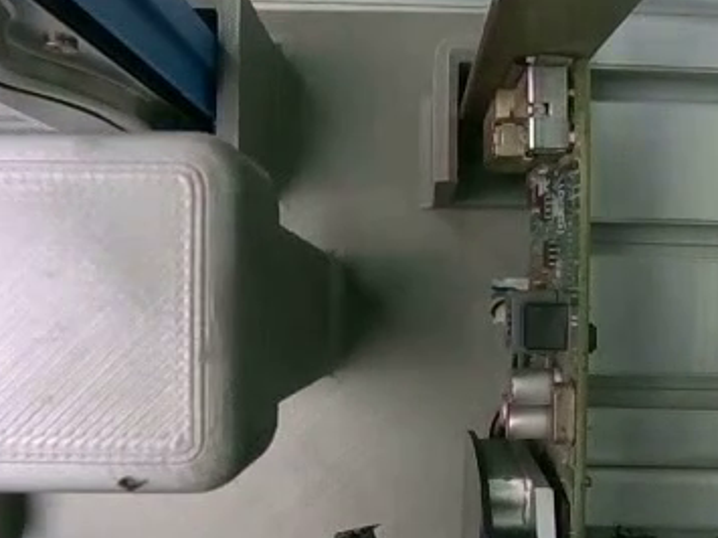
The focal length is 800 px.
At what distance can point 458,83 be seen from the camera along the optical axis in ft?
0.535

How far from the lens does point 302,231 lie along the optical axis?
20.5 centimetres

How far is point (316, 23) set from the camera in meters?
0.207

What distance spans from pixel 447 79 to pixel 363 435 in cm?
9.1

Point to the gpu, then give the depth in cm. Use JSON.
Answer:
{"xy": [541, 334], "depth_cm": 12.7}

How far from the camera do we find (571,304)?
0.122m

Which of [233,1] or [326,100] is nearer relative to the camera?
[233,1]

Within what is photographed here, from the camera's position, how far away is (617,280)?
20.2cm

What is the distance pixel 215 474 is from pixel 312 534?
0.148m

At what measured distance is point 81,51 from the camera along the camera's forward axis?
122 mm

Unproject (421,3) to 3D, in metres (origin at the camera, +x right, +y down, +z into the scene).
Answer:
(0.017, -0.069, 0.210)

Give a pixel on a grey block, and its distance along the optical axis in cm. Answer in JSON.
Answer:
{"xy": [67, 314], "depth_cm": 6.3}

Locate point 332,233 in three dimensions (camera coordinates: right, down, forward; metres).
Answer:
(-0.006, -0.009, 0.205)

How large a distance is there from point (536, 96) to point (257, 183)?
0.213ft

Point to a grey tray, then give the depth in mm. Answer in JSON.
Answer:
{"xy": [391, 458], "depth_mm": 201}

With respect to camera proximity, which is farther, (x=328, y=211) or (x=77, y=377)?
(x=328, y=211)

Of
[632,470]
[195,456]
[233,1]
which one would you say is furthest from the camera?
[632,470]

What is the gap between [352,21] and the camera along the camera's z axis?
0.677 ft

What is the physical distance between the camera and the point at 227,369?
0.063 meters
